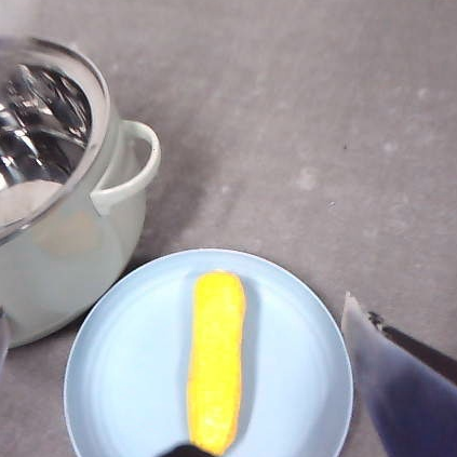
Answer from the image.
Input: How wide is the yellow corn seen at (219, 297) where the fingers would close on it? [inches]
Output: Around 1.3 inches
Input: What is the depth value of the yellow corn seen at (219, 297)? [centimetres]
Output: Around 35.2 centimetres
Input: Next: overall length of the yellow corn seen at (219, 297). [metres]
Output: Around 0.123 metres
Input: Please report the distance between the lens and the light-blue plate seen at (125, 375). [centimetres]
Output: Around 36.5 centimetres
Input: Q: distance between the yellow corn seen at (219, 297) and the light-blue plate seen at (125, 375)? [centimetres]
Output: Around 9.3 centimetres
